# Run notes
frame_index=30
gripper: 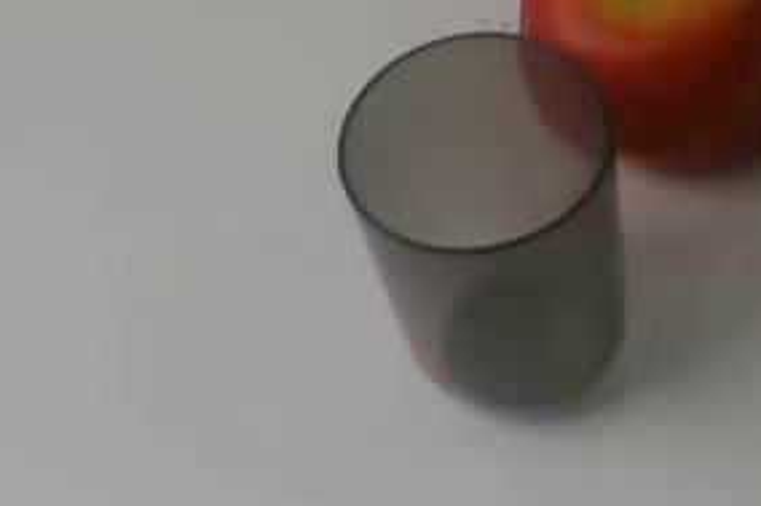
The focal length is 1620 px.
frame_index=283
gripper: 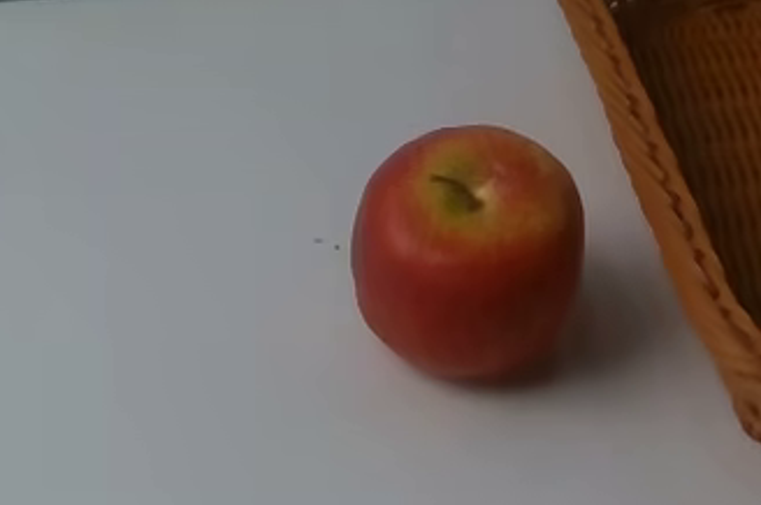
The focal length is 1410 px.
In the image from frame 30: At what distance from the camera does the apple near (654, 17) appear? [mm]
461 mm
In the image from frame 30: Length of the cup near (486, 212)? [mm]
106 mm
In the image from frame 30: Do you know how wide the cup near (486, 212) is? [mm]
63 mm
